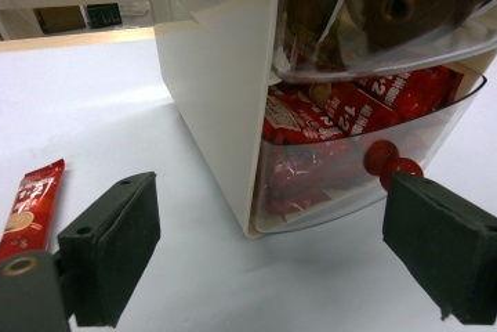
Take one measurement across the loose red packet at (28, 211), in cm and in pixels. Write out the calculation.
Physical size ≈ 2.3 cm
Edges: (13, 206), (52, 220)
Size in the image = √((52 - 13)² + (220 - 206)²) = 41 px
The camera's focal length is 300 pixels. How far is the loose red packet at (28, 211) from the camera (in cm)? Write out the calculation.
Distance from the camera = focal length × physical size / size in the image = 300 × 2.3 / 41 = 16.8 cm
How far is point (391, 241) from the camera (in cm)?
9.4
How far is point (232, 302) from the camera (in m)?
0.144
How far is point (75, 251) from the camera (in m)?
0.062
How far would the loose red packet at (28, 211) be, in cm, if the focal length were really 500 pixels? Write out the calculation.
Distance from the camera = focal length × physical size / size in the image = 500 × 2.3 / 41 = 28.0 cm
